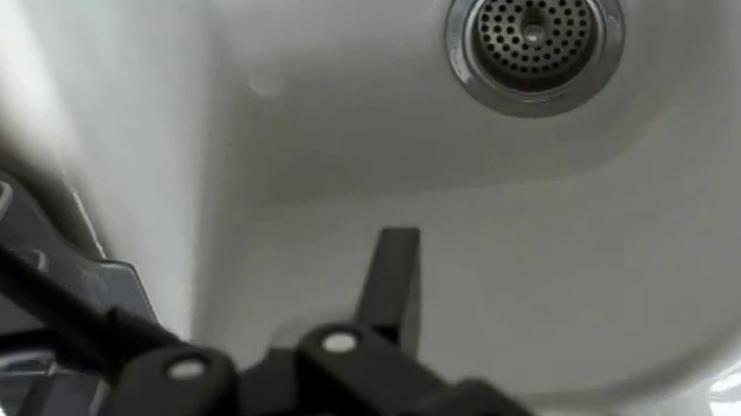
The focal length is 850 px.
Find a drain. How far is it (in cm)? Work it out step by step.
Location: (535, 27)
Endpoints: (446, 34), (622, 34)
Span in pixels = 622 − 446 = 176 px
Physical span ≈ 11.4 cm
Distance = focal length × physical span / span in pixels = 850 × 11.4 / 176 = 55.1 cm
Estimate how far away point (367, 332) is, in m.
0.118
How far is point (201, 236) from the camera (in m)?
0.489
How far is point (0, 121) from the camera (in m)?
0.350
